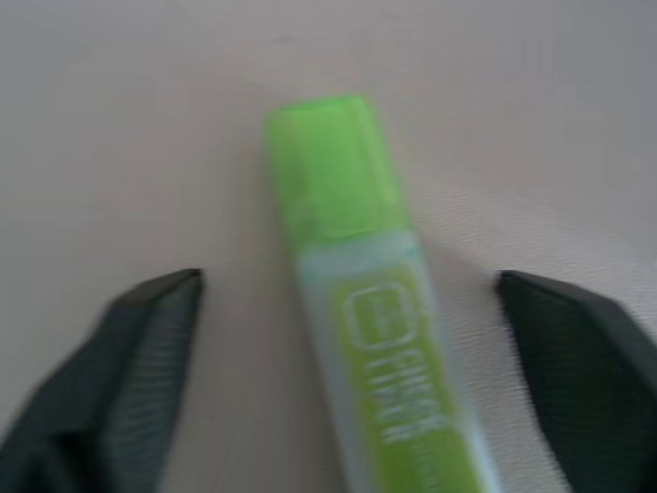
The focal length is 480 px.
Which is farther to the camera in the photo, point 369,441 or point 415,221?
point 415,221

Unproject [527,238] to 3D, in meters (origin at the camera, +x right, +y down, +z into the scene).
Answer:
(0.043, -0.002, 0.104)

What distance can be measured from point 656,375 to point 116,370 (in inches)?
2.76

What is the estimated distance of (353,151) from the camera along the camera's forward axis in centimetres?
9.2

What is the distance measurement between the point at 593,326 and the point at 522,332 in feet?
0.06

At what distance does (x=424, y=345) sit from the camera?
8.1 centimetres

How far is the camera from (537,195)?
0.11m

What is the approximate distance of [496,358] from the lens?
0.318ft

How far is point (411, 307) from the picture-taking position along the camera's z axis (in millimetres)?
83

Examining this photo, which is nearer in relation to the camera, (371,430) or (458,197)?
(371,430)

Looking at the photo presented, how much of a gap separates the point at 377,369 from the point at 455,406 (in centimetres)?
1.4

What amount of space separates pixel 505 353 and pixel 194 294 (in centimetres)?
6.3

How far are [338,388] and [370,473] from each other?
0.01m

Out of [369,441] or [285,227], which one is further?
[285,227]

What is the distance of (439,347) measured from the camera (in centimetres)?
8.2

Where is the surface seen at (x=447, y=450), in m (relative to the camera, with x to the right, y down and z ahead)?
(0.019, 0.033, 0.076)

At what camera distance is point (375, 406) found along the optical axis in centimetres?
7.8

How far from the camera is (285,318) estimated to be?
3.82 inches

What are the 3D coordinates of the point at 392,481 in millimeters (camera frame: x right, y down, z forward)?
(10, 37, 75)

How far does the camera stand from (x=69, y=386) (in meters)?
0.06

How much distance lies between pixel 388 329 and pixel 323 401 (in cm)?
2.2
